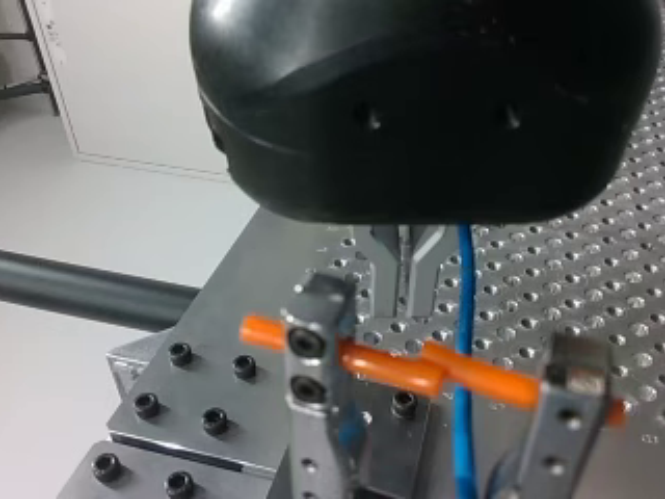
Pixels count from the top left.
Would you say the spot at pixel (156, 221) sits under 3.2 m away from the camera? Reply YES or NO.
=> YES
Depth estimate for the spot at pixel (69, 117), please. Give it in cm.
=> 176.1 cm
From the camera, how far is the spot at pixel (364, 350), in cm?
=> 6.5 cm
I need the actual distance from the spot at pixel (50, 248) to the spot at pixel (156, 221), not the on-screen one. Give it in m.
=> 0.249 m
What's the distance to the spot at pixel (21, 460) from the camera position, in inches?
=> 43.1 in
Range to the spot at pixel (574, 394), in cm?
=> 5.2 cm
